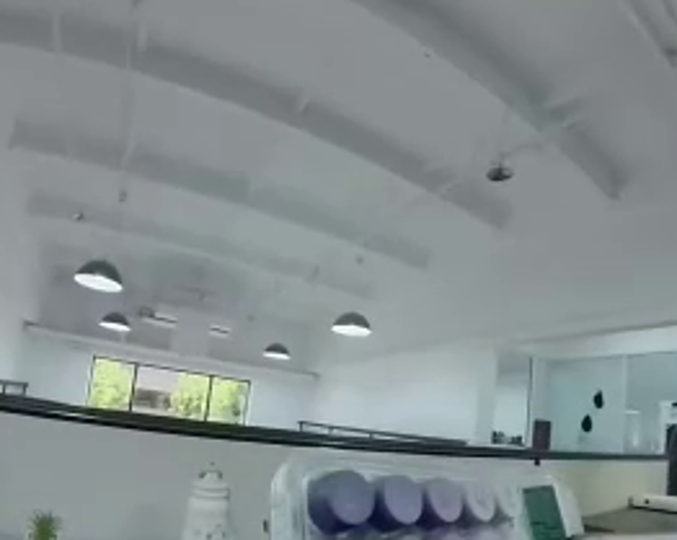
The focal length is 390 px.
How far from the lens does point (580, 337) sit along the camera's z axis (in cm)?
355.1

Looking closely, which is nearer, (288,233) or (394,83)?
(394,83)

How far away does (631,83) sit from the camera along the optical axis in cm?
254.1

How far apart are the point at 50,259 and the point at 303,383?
14.254ft

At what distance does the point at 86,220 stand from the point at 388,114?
12.547ft

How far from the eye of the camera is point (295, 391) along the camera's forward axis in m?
5.961

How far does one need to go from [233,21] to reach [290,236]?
9.591ft

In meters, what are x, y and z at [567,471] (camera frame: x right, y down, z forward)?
(0.943, 0.774, 1.293)

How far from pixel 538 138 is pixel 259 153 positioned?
8.812ft

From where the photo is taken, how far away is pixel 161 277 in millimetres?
5738

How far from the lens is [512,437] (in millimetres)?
4541

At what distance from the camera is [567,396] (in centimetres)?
477.3

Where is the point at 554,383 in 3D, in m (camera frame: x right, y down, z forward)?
(3.124, 1.513, 4.996)

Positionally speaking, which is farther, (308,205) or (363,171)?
(308,205)

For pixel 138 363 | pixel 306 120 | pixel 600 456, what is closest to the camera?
pixel 600 456

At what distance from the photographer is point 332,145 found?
12.350 feet

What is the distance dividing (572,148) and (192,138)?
141.71 inches

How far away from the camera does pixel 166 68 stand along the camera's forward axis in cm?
311.7

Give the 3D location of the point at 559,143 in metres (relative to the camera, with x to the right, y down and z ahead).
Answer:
(1.857, -1.160, 3.152)

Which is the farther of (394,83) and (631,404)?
(631,404)

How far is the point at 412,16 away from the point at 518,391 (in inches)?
175.71

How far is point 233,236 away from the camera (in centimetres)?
545.7

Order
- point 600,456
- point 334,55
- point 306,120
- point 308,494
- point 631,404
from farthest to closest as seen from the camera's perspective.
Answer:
point 631,404 > point 306,120 > point 334,55 > point 600,456 > point 308,494
